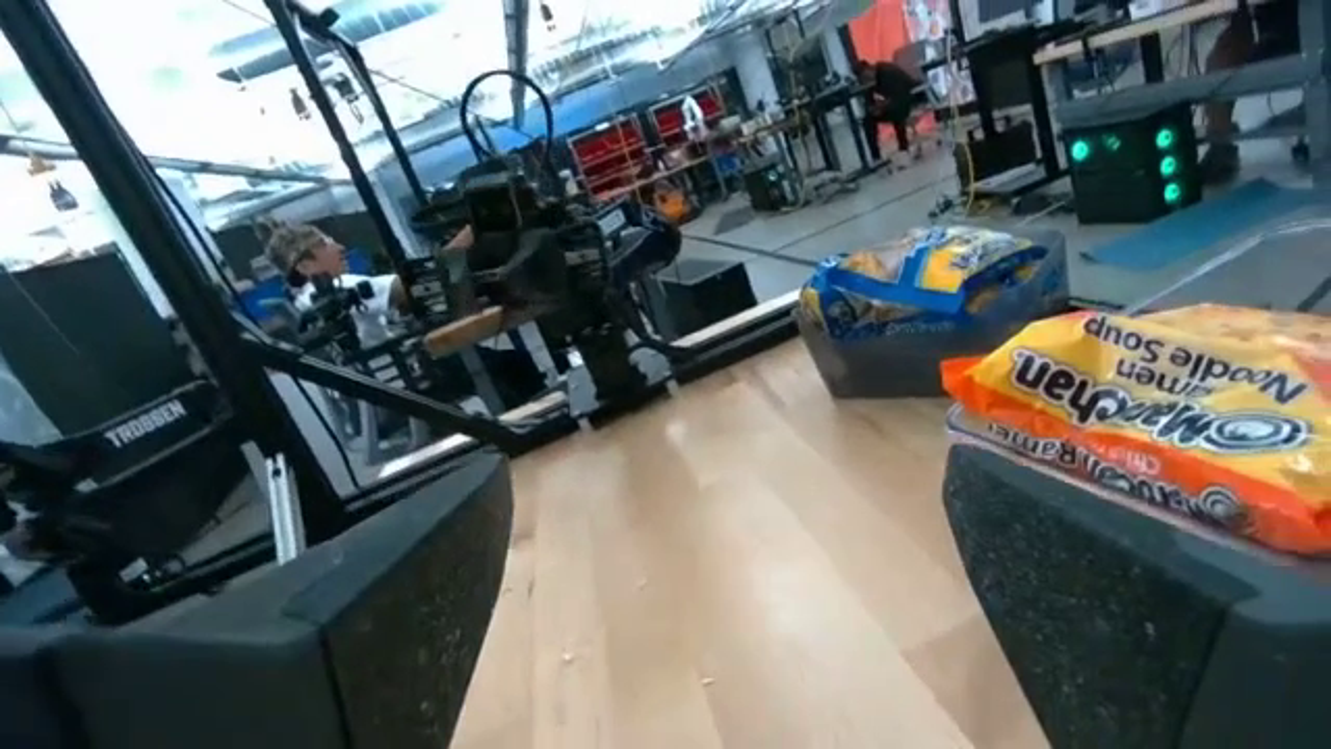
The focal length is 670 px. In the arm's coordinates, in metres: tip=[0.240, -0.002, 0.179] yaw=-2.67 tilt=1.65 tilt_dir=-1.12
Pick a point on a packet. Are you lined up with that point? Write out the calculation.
Packet: at (1167, 402)
Spot straight below the gripper: below the picture
Offset right in the picture ≈ 0.128 m
Offset up in the picture ≈ 0.097 m
Picture right, in the arm's axes = (cos(yaw), sin(yaw)) = (cos(-2.67), sin(-2.67)) = (-0.891, -0.454)
Picture up, in the arm's axes = (-sin(yaw), cos(yaw)) = (0.454, -0.891)
Move = offset right * picture right + offset up * picture up = 0.128 * (-0.891, -0.454) + 0.097 * (0.454, -0.891) = (-0.070, -0.145) m
Target = tip + move = (0.240, -0.002) + (-0.070, -0.145) = (0.170, -0.147) m
Distance to move = sqrt((-0.070)^2 + (-0.145)^2) = 0.161 m
Lined up (within 0.02 m)? 0.161 >= 0.02, so no
